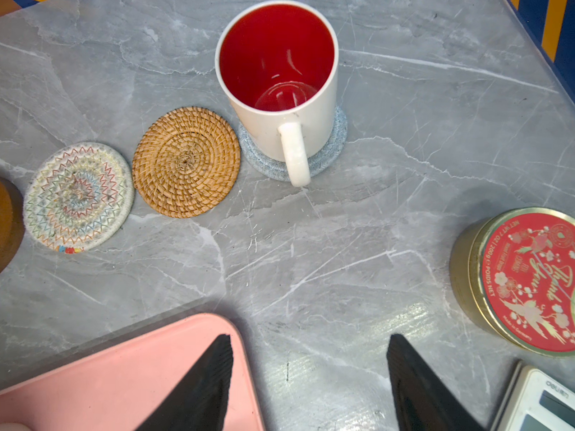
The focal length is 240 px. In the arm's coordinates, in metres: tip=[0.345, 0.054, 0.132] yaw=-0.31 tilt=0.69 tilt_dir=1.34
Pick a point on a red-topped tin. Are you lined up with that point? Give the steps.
Red-topped tin: at (537, 279)
Spot straight below the gripper: (320, 302)
Offset right in the picture ≈ 0.158 m
Offset up in the picture ≈ 0.019 m
Picture right, in the arm's axes = (cos(yaw), sin(yaw)) = (cos(-0.31), sin(-0.31)) = (0.952, -0.305)
Picture up, in the arm's axes = (-sin(yaw), cos(yaw)) = (0.305, 0.952)
Move = offset right × picture right + offset up × picture up = 0.158 × (0.952, -0.305) + 0.019 × (0.305, 0.952) = (0.156, -0.030) m
New position = tip + move = (0.345, 0.054) + (0.156, -0.030) = (0.501, 0.024) m
Distance to move = √(0.156² + (-0.030)²) = 0.159 m
Lined up (within 0.02 m)? 0.159 ≥ 0.02, so no
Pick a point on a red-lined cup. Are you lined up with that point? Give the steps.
Red-lined cup: at (279, 85)
Spot straight below the gripper: (320, 302)
Offset right in the picture ≈ -0.035 m
Offset up in the picture ≈ 0.185 m
Picture right, in the arm's axes = (cos(yaw), sin(yaw)) = (cos(-0.31), sin(-0.31)) = (0.952, -0.305)
Picture up, in the arm's axes = (-sin(yaw), cos(yaw)) = (0.305, 0.952)
Move = offset right × picture right + offset up × picture up = -0.035 × (0.952, -0.305) + 0.185 × (0.305, 0.952) = (0.023, 0.187) m
New position = tip + move = (0.345, 0.054) + (0.023, 0.187) = (0.368, 0.241) m
Distance to move = √(0.023² + 0.187²) = 0.188 m
Lined up (within 0.02 m)? 0.188 ≥ 0.02, so no
